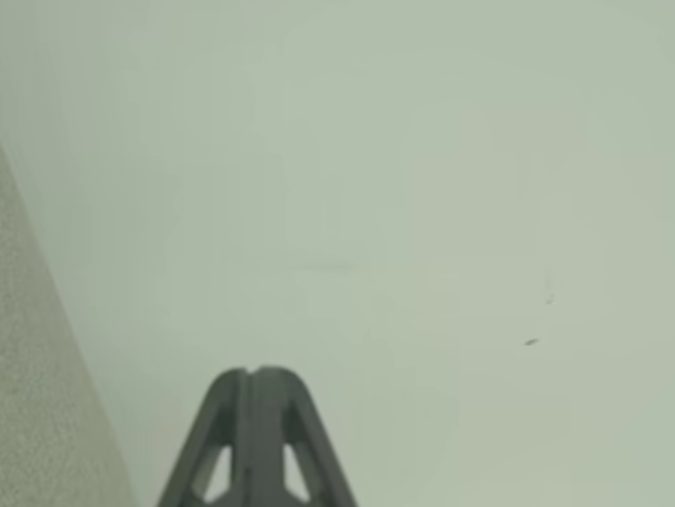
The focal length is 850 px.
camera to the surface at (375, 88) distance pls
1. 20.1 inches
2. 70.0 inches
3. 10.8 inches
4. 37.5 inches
1. 20.1 inches
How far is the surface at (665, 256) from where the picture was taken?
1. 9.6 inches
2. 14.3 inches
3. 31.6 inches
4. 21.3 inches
4. 21.3 inches
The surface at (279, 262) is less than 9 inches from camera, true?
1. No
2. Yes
1. No
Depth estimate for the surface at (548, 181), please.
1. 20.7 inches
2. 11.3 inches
1. 20.7 inches
